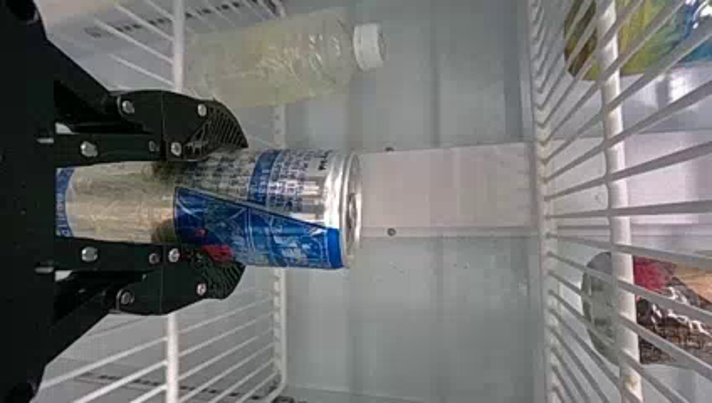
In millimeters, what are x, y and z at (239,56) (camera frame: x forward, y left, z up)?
(271, 91, 107)

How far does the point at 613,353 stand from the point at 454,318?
200 mm

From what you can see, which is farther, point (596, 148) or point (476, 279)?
point (476, 279)

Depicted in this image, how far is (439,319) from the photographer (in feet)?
1.287

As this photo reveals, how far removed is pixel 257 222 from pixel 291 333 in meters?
0.336

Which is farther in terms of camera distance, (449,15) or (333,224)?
(449,15)

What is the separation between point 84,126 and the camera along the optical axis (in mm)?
121

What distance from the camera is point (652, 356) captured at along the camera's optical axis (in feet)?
0.632

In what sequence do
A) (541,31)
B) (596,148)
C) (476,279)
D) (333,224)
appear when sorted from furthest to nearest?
(476,279)
(541,31)
(596,148)
(333,224)

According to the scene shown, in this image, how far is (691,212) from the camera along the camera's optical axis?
119mm

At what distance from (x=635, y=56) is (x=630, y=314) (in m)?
0.153

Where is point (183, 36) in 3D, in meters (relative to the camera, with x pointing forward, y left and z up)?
(0.273, 0.134, 0.124)

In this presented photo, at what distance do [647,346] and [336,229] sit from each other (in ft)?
0.597

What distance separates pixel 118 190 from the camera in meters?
0.150

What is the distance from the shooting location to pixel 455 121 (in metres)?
0.396

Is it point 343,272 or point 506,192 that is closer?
point 506,192

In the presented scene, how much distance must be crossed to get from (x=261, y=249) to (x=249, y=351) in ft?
1.108

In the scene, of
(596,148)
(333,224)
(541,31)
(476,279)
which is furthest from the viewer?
(476,279)

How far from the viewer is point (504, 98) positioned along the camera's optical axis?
0.383 metres

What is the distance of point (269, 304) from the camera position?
0.426 m

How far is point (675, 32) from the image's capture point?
20.5 centimetres

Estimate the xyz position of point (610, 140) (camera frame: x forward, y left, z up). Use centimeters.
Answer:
(18.0, -12.4, 3.0)
